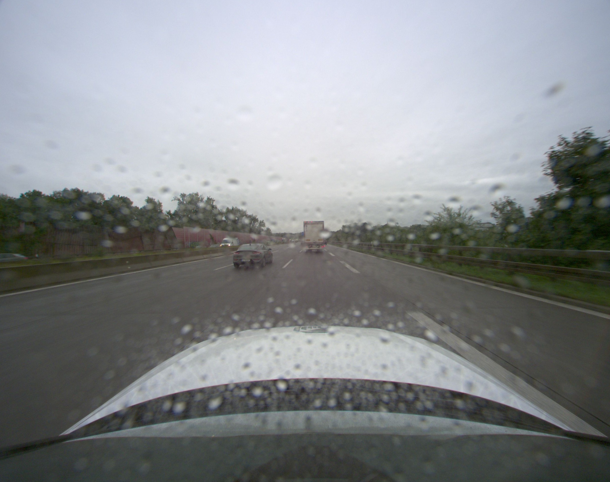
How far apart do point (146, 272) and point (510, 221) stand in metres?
20.1

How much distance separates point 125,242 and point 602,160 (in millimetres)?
51832

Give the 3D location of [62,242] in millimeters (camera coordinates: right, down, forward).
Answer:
(-31077, 373, 28799)

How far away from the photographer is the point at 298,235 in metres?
27.9

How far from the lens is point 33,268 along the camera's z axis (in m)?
8.47

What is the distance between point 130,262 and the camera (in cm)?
1299

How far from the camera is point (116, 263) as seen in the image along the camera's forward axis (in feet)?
39.5

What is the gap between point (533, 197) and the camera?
11.7m

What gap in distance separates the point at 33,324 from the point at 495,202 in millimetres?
19819

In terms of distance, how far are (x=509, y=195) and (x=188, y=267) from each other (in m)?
20.5

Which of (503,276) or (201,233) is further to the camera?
(201,233)

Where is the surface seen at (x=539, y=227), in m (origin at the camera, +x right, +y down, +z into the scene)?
(11.09, -0.55, 11.00)

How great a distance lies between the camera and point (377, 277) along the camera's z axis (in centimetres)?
922

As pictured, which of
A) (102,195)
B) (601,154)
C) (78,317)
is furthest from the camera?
(102,195)

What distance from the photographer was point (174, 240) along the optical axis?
5252cm

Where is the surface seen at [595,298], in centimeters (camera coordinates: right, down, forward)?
(616, 124, 491)

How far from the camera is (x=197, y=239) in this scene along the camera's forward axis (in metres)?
62.4

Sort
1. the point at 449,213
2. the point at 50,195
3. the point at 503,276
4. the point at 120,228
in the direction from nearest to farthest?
the point at 503,276, the point at 449,213, the point at 120,228, the point at 50,195

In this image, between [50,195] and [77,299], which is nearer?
[77,299]

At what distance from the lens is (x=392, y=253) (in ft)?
64.4

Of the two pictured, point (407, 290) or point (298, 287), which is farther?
point (298, 287)

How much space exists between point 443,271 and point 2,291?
16391 mm

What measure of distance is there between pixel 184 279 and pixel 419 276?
386 inches
